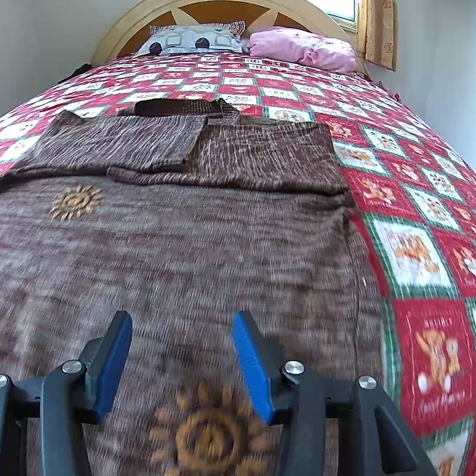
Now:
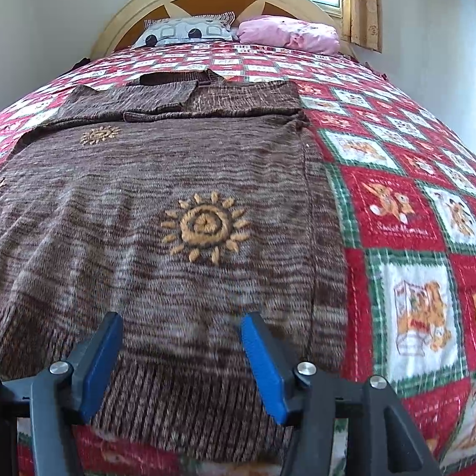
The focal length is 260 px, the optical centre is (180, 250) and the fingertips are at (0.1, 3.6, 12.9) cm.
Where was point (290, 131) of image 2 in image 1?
[337, 234]
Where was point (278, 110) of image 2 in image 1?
[319, 188]
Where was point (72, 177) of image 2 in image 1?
[34, 288]
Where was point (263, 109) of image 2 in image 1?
[298, 183]
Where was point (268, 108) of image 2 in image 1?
[305, 181]
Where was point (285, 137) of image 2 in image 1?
[331, 251]
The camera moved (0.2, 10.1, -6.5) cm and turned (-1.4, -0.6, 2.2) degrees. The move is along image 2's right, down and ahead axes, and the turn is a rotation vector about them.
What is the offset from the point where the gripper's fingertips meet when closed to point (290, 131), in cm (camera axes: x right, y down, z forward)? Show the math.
Match in image 1: (337, 234)
Lens distortion: too large to triangulate
Depth by eye ≈ 22.4 cm
Right of the camera ≈ 11.0 cm
Down from the camera ≈ -12.0 cm
Offset = (right, down, depth) - fingertips = (11.0, -12.0, 22.4) - (0.1, 3.6, 12.9) = (10.9, -15.6, 9.5) cm
Between the fingers? no
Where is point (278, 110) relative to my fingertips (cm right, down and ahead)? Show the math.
Match in image 1: (319, 188)
Lens distortion: too large to triangulate
Depth by eye ≈ 25.3 cm
Right of the camera ≈ 11.3 cm
Down from the camera ≈ -16.2 cm
Offset = (right, down, depth) - fingertips = (11.3, -16.2, 25.3) - (0.1, 3.6, 12.9) = (11.2, -19.8, 12.4) cm
Between the fingers? no
